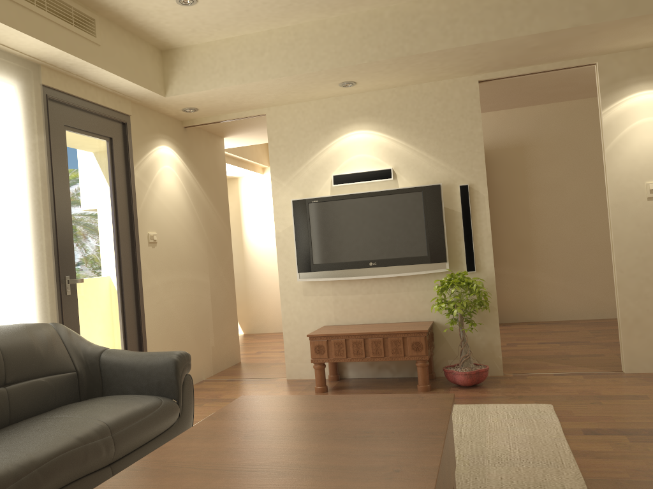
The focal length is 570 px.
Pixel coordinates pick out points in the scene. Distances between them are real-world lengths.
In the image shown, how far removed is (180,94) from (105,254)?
58.1 inches

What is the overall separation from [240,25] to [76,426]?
319cm

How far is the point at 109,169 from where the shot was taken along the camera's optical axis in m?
4.57

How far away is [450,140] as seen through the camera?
4.95 meters

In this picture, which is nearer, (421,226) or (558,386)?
(558,386)

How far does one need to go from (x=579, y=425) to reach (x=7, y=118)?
3.99m

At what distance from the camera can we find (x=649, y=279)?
14.9 ft

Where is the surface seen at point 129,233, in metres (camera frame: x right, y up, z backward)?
(-1.64, 0.09, -4.70)

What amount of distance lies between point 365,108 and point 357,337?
207cm

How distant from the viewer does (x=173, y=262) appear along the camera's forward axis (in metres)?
5.29

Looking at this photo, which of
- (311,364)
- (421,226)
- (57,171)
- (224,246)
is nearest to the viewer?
(57,171)

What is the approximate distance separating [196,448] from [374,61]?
323 cm

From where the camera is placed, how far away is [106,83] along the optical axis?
14.2ft

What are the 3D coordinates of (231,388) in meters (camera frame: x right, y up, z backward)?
(-0.88, -1.32, -5.19)

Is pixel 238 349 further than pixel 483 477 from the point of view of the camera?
Yes

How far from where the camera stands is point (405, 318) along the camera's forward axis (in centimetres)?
506

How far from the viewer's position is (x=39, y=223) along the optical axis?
3.71 meters

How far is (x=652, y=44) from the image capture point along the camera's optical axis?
176 inches

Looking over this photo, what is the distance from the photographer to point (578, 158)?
7660mm

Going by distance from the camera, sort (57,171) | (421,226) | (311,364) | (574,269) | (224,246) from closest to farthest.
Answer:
1. (57,171)
2. (421,226)
3. (311,364)
4. (224,246)
5. (574,269)

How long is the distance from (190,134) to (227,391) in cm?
261

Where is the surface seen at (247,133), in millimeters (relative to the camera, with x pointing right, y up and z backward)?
(-901, 1263, -6420)

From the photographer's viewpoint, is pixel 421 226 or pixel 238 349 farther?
pixel 238 349
